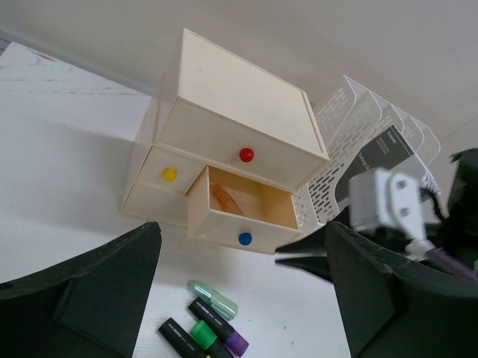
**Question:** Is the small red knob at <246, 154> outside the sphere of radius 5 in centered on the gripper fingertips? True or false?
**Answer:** true

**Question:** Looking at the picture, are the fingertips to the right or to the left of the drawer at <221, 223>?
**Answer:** right

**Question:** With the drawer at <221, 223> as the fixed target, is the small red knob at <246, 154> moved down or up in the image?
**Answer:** down

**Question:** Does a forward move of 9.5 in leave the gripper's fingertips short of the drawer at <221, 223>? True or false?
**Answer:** false

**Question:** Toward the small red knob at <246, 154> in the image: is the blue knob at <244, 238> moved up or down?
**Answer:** up

